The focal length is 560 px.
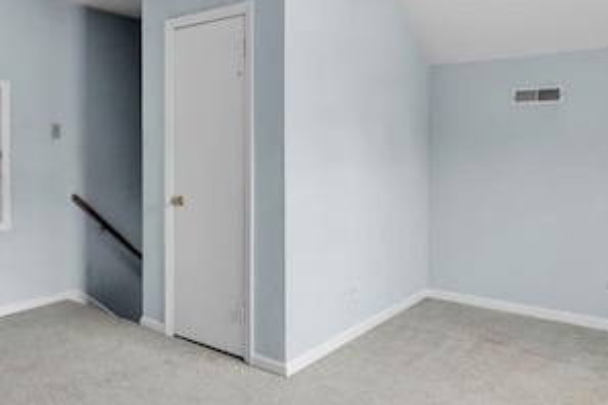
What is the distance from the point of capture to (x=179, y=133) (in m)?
3.64

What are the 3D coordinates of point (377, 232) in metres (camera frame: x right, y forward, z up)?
(0.50, 4.19, -0.20)

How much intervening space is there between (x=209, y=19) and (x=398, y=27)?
1603 mm

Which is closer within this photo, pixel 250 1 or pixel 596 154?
pixel 250 1

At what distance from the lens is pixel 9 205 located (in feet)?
13.0

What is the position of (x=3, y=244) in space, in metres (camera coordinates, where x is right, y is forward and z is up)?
(-2.27, 3.95, -0.31)

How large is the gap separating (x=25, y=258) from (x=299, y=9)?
2.80 m

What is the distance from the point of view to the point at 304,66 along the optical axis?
3287mm

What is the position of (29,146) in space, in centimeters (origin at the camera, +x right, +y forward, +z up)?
(-215, 407, 44)

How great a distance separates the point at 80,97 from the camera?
442cm

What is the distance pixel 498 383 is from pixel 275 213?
1.53 m

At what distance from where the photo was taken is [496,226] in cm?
474

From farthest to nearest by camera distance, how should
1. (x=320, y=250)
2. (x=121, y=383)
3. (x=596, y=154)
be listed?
(x=596, y=154) → (x=320, y=250) → (x=121, y=383)

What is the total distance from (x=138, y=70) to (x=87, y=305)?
2161 millimetres

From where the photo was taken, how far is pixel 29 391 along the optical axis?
284 centimetres

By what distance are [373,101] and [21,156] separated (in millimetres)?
2678

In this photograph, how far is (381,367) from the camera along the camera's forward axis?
3.47m

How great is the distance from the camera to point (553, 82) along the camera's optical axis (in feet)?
14.5

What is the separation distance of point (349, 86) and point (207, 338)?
1886 mm

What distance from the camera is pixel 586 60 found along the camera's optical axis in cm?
431

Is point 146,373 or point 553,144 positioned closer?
point 146,373

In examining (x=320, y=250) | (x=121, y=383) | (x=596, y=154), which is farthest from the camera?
(x=596, y=154)
